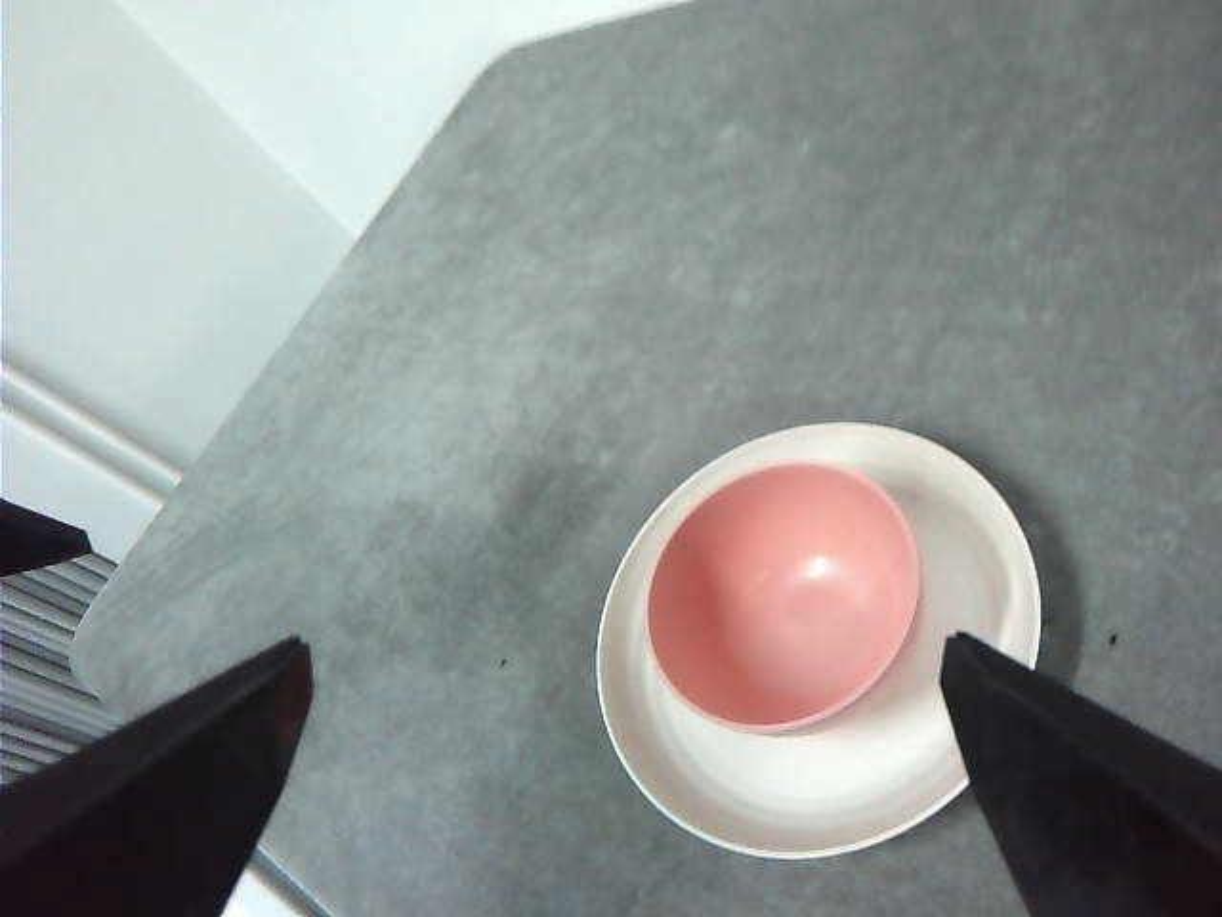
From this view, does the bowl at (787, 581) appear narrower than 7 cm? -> No
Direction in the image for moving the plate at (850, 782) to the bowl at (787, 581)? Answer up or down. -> Up
